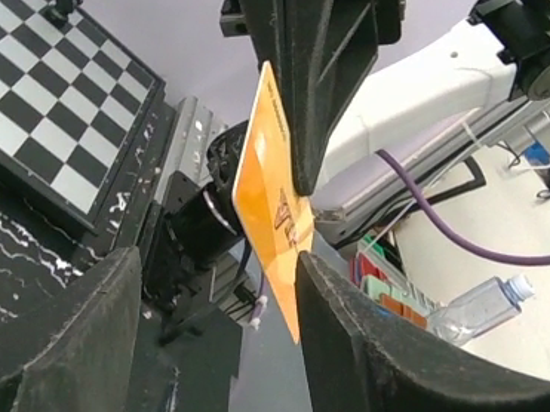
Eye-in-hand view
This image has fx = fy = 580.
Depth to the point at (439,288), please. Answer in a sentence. The range from the camera to the point at (439,288) is 118.5 in.
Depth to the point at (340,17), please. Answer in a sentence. The range from the camera to the point at (340,17) is 8.8 in.
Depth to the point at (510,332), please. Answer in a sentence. The range from the camera to the point at (510,332) is 103.6 in.
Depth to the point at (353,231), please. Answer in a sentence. The range from the camera to the point at (353,231) is 34.6 in.
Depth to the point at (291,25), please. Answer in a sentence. The range from the camera to the point at (291,25) is 7.7 in.
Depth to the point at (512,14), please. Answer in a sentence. The range from the camera to the point at (512,14) is 19.1 in.
